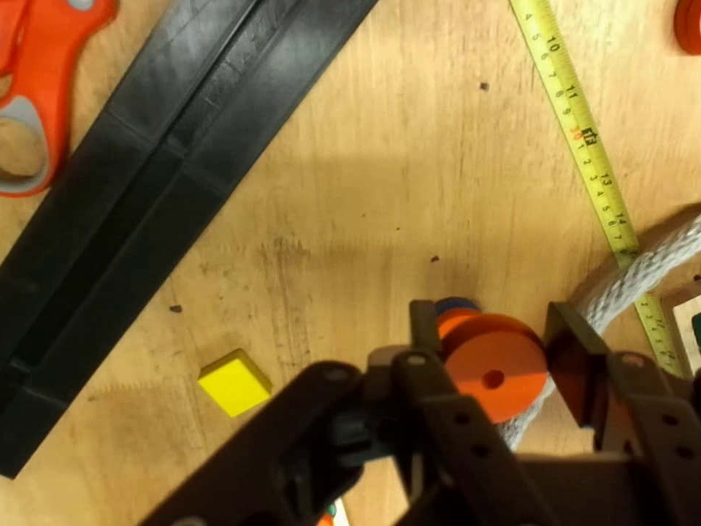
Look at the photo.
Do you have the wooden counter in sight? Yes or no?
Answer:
Yes
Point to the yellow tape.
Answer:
(580, 123)
